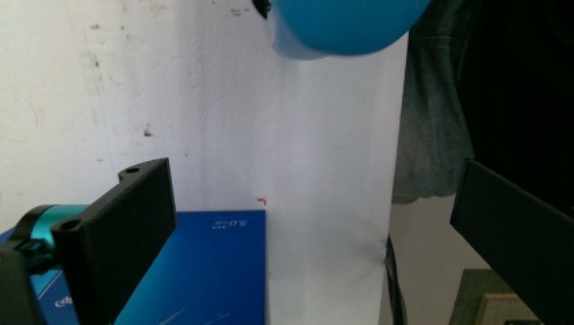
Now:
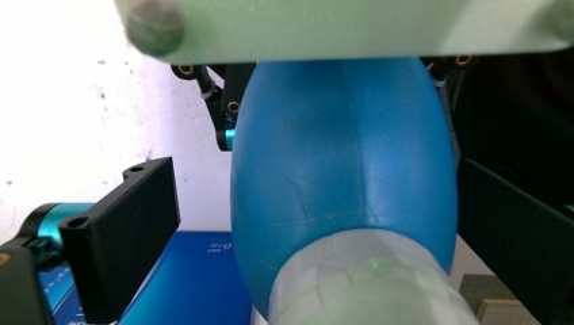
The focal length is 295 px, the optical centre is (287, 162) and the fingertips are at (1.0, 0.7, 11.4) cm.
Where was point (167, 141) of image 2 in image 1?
[166, 113]
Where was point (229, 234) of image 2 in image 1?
[234, 213]
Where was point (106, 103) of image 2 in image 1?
[100, 72]
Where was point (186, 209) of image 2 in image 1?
[185, 188]
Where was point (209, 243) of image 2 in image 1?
[213, 220]
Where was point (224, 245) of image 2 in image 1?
[229, 222]
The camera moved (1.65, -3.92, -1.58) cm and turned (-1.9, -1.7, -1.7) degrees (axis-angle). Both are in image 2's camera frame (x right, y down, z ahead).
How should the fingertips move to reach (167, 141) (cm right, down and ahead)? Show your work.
Same point in image 1: (166, 113)
Lens distortion: small
Without the rotation = (166, 113) rotated by (1.9, 1.7, 1.7) degrees = (177, 100)
Disparity in y = 100 - 141 = -41 px
Pixels from centre = 100 - 162 = -62 px
Depth = (focal length × move down - pixels from centre × move ahead) / disparity = (295 × (-3.92) - (-62) × (-1.58)) / (-41) = (-1156.4 - 97.96) / (-41) = -1254.36 / (-41) = 30.6 cm
Right of the camera = (x - centre x) × depth / focal length = (167 - 287) × 30.6 / 295 = -12.4 cm
Down from the camera = (y - centre y) × depth / focal length = (141 - 162) × 30.6 / 295 = -2.2 cm
From the fingertips = (right, down, depth) - fingertips = (-12.4, -2.2, 30.6) - (1.0, 0.7, 11.4) = (-13.4, -2.9, 19.2) cm
Between the fingers? no
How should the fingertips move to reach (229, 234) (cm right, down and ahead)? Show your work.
Same point in image 1: (234, 213)
Lens distortion: small
Without the rotation = (234, 213) rotated by (1.9, 1.7, 1.7) degrees = (242, 201)
Disparity in y = 201 - 234 = -33 px
Pixels from centre = 201 - 162 = 39 px
Depth = (focal length × move down - pixels from centre × move ahead) / disparity = (295 × (-3.92) - 39 × (-1.58)) / (-33) = (-1156.4 - (-61.62)) / (-33) = -1094.78 / (-33) = 33.2 cm
Right of the camera = (x - centre x) × depth / focal length = (229 - 287) × 33.2 / 295 = -6.5 cm
Down from the camera = (y - centre y) × depth / focal length = (234 - 162) × 33.2 / 295 = 8.1 cm
From the fingertips = (right, down, depth) - fingertips = (-6.5, 8.1, 33.2) - (1.0, 0.7, 11.4) = (-7.5, 7.4, 21.8) cm
Between the fingers? no
